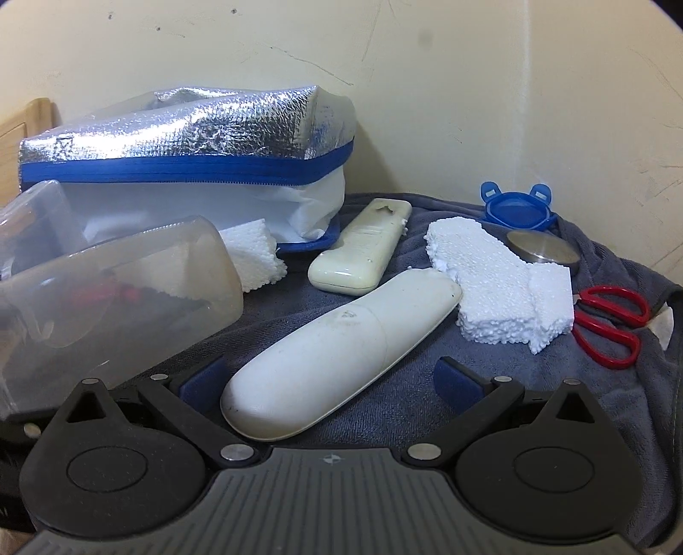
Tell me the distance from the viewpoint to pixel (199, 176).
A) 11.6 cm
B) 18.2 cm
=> B
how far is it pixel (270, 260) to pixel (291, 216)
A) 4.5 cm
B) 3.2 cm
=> B
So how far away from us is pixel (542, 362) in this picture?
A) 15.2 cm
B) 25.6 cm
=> A
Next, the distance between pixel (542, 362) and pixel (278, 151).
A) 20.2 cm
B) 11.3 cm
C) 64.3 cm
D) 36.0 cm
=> A
